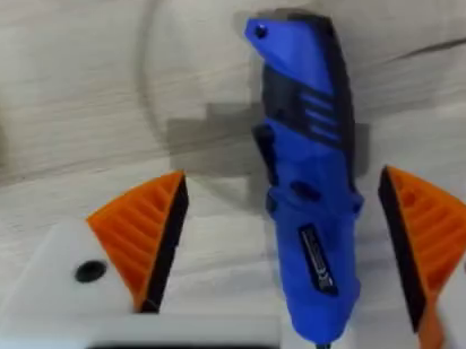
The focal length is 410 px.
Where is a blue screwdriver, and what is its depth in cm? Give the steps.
Pixel: (305, 129)
Endpoints: (268, 191), (353, 181)
Span in pixels = √((353 - 268)² + (191 - 181)²) = 86 px
Physical span ≈ 4.7 cm
Depth = focal length · physical span / span in pixels = 410 · 4.7 / 86 = 22.4 cm
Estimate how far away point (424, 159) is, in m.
0.256
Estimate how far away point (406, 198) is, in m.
0.185
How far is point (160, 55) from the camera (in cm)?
23.4
